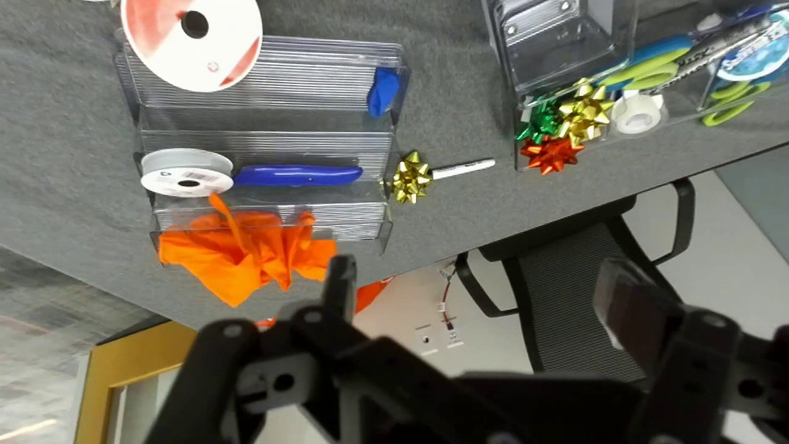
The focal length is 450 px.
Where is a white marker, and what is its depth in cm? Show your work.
Position in the image: (463, 168)
Edges: (431, 175), (495, 161)
Span in pixels = √((495 - 431)² + (175 - 161)²) = 66 px
Physical span ≈ 9.0 cm
Distance from the camera = focal length × physical span / span in pixels = 450 × 9.0 / 66 = 61.4 cm
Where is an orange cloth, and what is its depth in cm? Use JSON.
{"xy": [246, 253], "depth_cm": 47.0}
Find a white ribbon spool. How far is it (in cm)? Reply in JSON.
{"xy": [187, 174], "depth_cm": 43.7}
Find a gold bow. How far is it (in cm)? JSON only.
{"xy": [412, 177], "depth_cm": 58.5}
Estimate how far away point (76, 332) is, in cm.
246.9
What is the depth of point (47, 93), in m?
0.420
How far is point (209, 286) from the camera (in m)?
0.510
